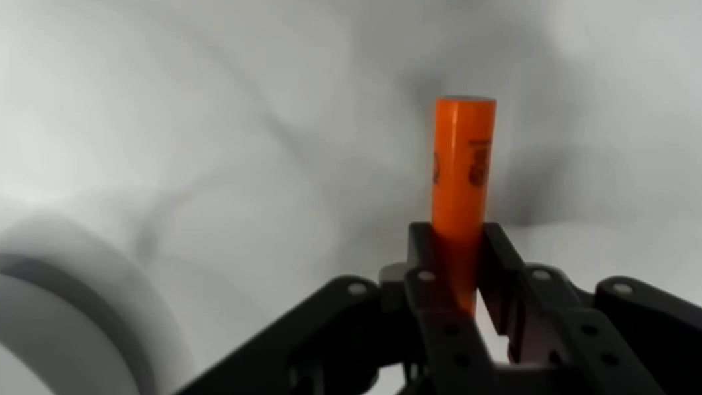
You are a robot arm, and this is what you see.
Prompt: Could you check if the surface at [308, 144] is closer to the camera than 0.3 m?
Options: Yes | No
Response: Yes

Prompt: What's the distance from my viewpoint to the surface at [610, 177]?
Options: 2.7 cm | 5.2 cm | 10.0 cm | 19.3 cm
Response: 19.3 cm

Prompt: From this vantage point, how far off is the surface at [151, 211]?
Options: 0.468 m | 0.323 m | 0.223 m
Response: 0.223 m

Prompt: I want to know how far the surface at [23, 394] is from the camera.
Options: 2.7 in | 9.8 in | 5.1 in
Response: 9.8 in

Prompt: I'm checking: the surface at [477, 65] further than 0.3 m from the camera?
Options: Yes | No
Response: No

